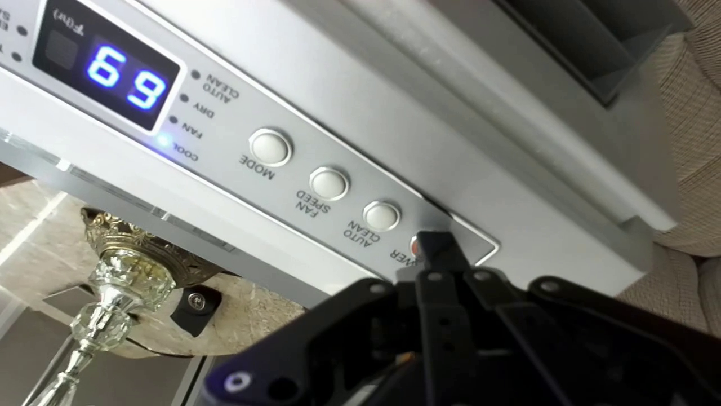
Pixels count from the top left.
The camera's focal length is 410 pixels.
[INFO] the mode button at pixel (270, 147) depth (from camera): 15.6 cm
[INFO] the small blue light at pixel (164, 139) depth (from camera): 15.7 cm
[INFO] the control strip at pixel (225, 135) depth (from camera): 15.6 cm
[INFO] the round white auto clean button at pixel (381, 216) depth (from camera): 17.3 cm
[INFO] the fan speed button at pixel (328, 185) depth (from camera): 16.5 cm
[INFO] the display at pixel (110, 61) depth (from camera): 14.1 cm
